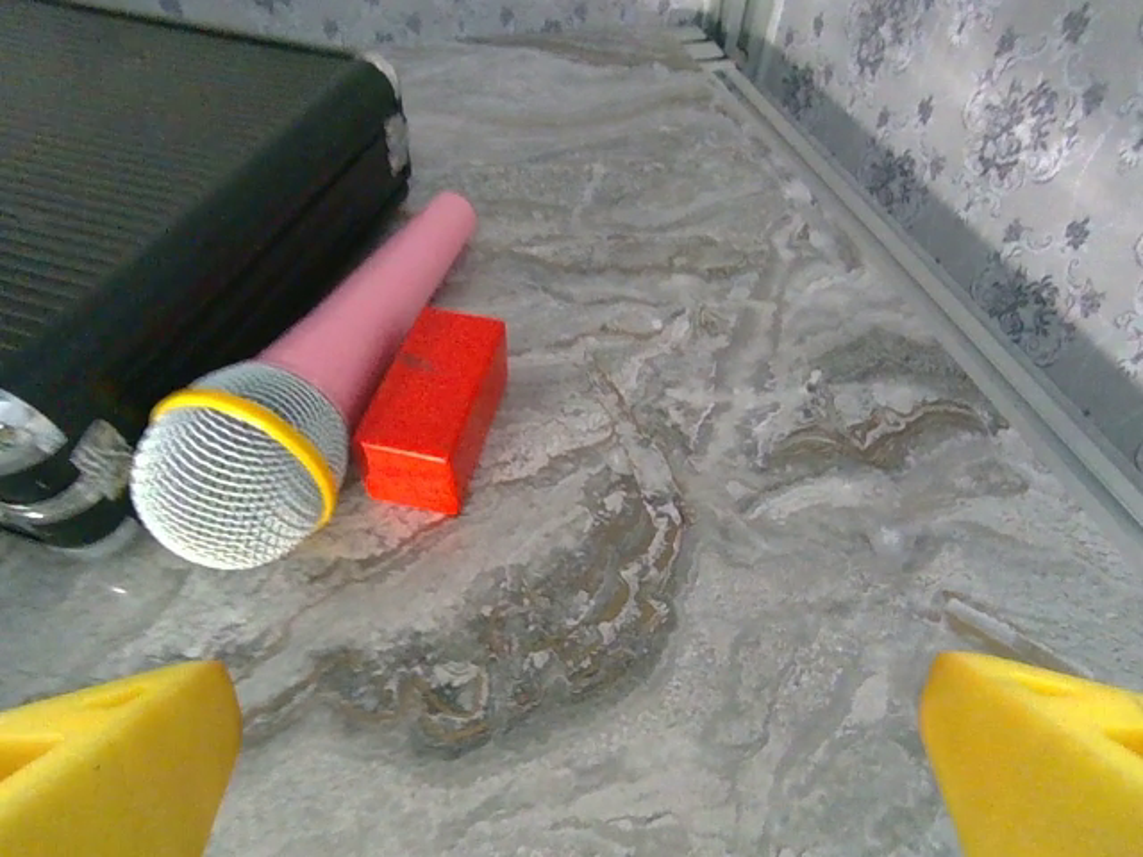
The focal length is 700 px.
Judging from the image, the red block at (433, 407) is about 0.065 m long.
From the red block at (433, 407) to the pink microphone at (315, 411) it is 0.033 m.
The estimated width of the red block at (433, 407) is 0.037 m.
